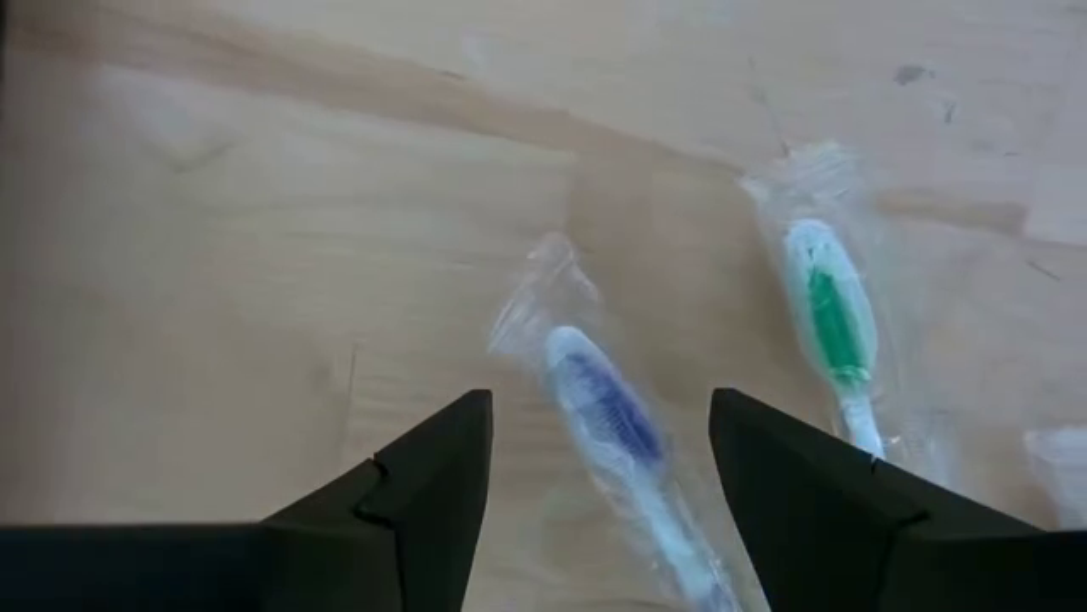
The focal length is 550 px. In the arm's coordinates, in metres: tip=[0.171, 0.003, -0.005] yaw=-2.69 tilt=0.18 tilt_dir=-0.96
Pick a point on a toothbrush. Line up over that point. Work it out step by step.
Toothbrush: pixel (833, 306)
Spot straight below the gripper: (597, 397)
Gap right in the image: about 0.044 m
Gap up in the image: about 0.020 m
Image right, in the arm's axes = (cos(yaw), sin(yaw)) = (cos(-2.69), sin(-2.69)) = (-0.900, -0.436)
Image up, in the arm's axes = (-sin(yaw), cos(yaw)) = (0.436, -0.900)
Move = gap right * image right + gap up * image up = 0.044 * (-0.900, -0.436) + 0.020 * (0.436, -0.900) = (-0.031, -0.037) m
Goal = tip + move = (0.171, 0.003) + (-0.031, -0.037) = (0.140, -0.034) m
Distance to move = sqrt((-0.031)^2 + (-0.037)^2) = 0.048 m
Lined up before moving (within 0.02 m)? 0.048 >= 0.02, so no
